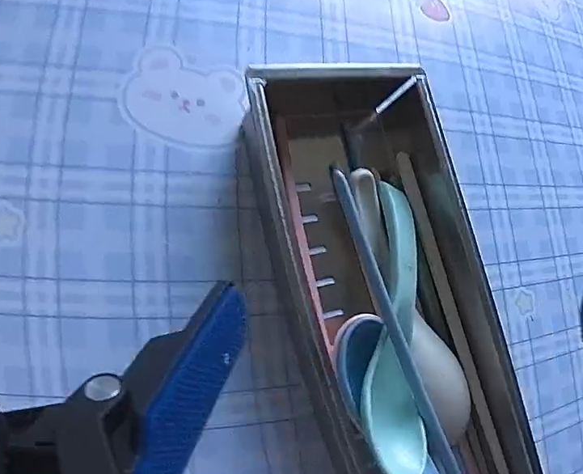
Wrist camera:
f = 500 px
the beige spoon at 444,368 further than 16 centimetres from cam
Yes.
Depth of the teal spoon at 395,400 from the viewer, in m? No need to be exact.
0.21 metres.
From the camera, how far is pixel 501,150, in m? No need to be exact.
0.30 metres.
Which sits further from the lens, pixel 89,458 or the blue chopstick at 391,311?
The blue chopstick at 391,311.
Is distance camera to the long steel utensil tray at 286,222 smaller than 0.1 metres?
No.
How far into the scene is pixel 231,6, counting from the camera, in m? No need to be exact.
0.26 metres.
